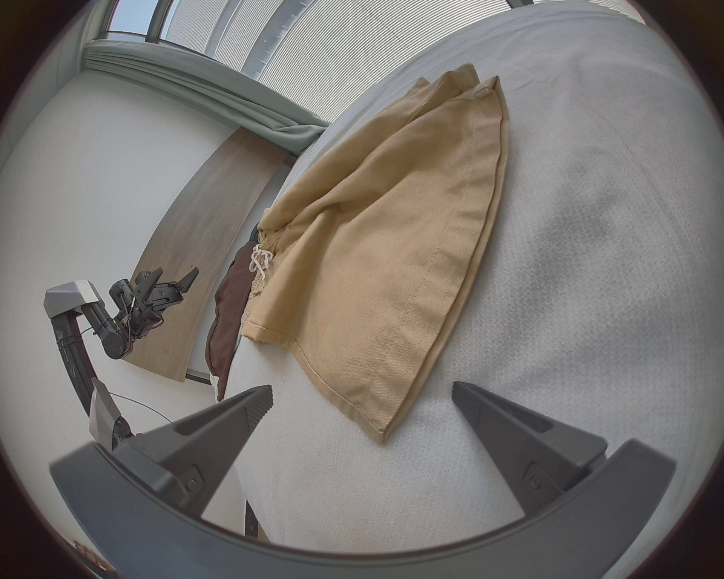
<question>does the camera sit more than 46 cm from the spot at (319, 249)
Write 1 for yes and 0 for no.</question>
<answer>0</answer>
